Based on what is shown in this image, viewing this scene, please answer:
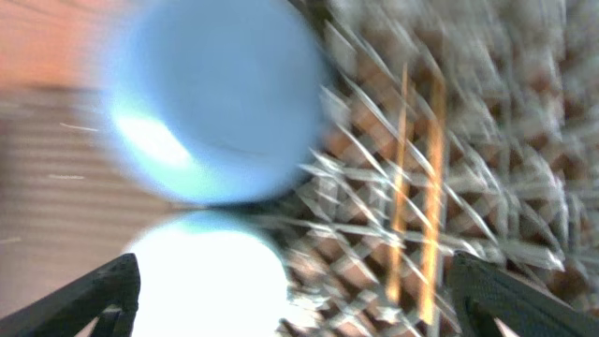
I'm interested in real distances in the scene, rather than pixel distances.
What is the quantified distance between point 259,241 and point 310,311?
5.37 inches

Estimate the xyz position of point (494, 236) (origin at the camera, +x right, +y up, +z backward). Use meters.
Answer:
(0.191, -0.067, -0.290)

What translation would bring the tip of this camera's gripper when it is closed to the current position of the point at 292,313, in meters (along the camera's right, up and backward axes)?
(-0.004, -0.119, -0.223)

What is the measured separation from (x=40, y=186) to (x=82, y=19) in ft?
0.81

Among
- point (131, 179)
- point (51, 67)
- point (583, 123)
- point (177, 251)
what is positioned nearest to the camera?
point (177, 251)

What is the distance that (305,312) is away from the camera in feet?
1.04

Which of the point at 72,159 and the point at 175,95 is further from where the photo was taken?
the point at 72,159

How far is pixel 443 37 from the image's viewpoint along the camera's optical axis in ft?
1.06

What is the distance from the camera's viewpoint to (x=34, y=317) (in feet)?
0.21

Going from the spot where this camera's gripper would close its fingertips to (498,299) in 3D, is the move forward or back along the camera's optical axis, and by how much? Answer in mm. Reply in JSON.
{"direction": "back", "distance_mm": 23}

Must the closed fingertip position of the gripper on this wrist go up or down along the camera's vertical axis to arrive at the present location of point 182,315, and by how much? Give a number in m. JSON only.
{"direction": "down", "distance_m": 0.064}

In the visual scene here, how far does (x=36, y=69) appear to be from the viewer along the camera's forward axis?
17.28 inches

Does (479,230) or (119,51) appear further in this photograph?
(479,230)

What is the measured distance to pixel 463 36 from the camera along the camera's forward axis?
0.32 m

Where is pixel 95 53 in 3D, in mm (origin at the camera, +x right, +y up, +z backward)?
(-283, 160, -424)

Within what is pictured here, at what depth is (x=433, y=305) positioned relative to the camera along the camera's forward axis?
0.29 meters

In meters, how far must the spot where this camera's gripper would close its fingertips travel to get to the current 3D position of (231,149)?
0.14

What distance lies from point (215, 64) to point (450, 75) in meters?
0.24

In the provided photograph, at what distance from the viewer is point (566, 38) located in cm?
28.9

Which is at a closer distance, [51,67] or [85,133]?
[85,133]

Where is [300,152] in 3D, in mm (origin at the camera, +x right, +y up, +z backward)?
(4, 12, -255)

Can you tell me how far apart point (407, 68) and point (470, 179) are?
0.13 meters

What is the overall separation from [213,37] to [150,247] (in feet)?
0.53

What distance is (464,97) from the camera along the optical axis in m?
0.31

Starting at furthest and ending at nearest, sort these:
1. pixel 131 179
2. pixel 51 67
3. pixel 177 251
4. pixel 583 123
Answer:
1. pixel 51 67
2. pixel 131 179
3. pixel 583 123
4. pixel 177 251

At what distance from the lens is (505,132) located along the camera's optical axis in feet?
0.98

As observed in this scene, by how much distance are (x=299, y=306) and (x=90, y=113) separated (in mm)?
364
